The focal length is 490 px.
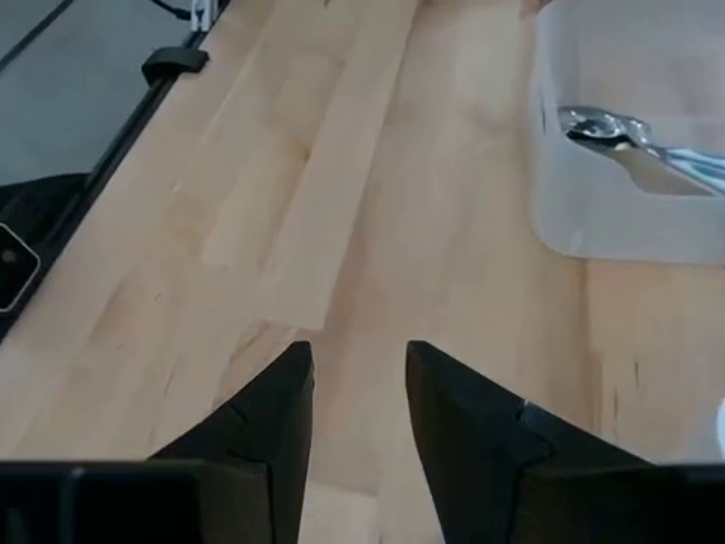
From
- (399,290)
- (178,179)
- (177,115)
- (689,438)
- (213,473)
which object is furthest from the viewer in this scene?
(177,115)

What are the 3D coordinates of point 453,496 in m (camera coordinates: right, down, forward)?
(0.015, 0.037, 0.083)

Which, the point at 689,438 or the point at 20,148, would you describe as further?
the point at 20,148

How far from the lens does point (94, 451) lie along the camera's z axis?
240 mm

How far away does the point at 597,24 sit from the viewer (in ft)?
1.381

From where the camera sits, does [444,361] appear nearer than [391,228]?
Yes

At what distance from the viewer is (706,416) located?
0.235 metres

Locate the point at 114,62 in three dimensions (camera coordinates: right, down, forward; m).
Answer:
(-0.905, -0.763, 1.705)

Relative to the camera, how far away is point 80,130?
1489 mm

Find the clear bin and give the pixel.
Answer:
(656, 151)

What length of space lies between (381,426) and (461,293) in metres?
0.088

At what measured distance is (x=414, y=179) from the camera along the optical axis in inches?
13.20

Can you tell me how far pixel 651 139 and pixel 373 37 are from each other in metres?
0.243

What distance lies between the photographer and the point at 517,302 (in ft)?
0.903

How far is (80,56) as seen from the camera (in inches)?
69.14

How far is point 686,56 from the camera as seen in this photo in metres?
0.386

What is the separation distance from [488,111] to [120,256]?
0.282 m

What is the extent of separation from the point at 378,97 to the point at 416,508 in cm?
29.8
